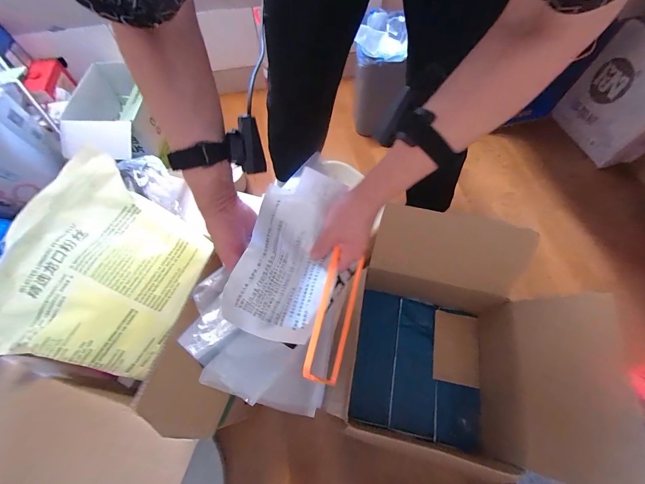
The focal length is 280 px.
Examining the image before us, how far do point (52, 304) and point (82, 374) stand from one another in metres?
0.160

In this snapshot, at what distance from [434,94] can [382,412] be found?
1.843 feet

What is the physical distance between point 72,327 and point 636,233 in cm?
154.4

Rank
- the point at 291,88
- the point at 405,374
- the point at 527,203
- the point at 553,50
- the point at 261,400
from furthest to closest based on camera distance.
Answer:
1. the point at 527,203
2. the point at 405,374
3. the point at 291,88
4. the point at 261,400
5. the point at 553,50

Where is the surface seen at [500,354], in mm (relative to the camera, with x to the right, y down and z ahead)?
(345, 218, 549)

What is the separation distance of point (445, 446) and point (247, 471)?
1.367 ft

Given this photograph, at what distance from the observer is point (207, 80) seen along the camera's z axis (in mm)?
321

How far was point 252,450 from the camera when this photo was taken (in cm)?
63.8

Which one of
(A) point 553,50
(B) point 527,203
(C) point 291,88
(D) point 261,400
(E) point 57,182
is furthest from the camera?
(B) point 527,203

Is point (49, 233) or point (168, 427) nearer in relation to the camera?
point (168, 427)

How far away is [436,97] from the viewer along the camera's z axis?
11.51 inches

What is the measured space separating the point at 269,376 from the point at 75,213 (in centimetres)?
35.8

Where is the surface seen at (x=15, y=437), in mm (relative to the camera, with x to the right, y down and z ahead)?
(-499, 318, 460)

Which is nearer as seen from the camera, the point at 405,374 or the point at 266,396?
the point at 266,396

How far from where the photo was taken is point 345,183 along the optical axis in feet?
1.310

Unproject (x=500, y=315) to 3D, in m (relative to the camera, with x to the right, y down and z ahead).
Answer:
(0.361, 0.148, 0.573)

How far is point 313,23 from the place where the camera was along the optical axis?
0.477 meters

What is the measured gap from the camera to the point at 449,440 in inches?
21.17

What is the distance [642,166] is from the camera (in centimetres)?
102.8

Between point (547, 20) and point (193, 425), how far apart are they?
1.760 ft

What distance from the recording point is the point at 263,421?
680 mm

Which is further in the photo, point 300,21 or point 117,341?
point 300,21

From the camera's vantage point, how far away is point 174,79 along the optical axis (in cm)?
29.5
